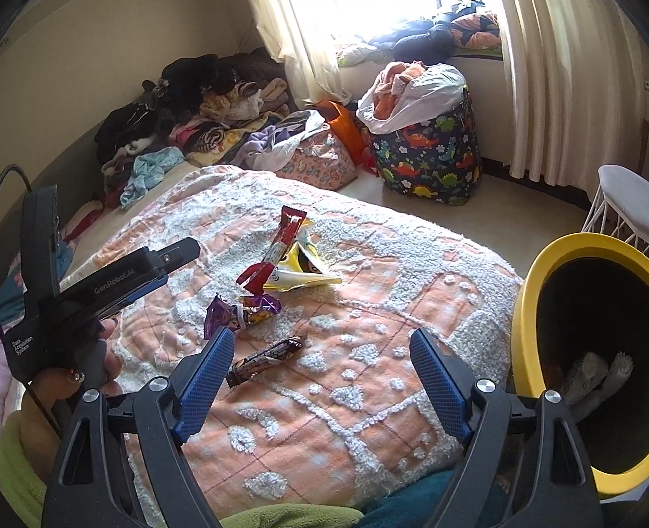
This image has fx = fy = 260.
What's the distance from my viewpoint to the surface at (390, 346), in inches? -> It's about 7.8 inches away.
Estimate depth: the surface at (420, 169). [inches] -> I'd estimate 38.9 inches.
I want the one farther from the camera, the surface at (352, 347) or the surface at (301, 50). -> I think the surface at (301, 50).
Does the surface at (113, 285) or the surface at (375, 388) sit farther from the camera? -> Probably the surface at (375, 388).
